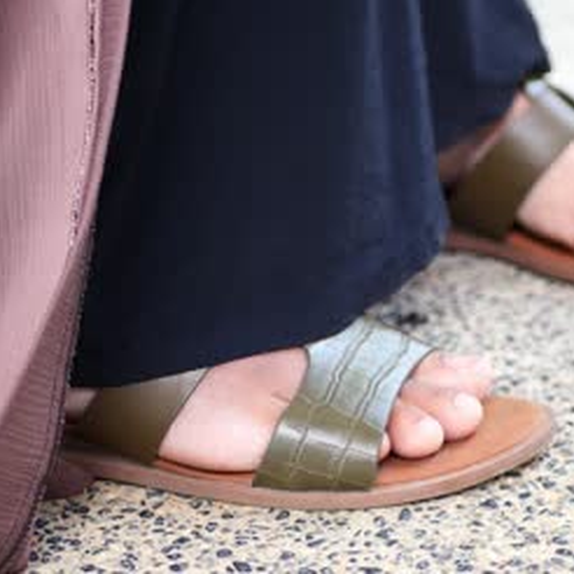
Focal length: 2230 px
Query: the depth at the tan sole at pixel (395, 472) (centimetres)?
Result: About 104.5 centimetres
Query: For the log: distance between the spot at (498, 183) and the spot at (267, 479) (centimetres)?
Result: About 33.1 centimetres
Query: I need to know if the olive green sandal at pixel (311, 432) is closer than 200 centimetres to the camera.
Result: Yes
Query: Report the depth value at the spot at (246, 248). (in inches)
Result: About 40.9 inches
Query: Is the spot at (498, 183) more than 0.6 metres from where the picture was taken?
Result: Yes
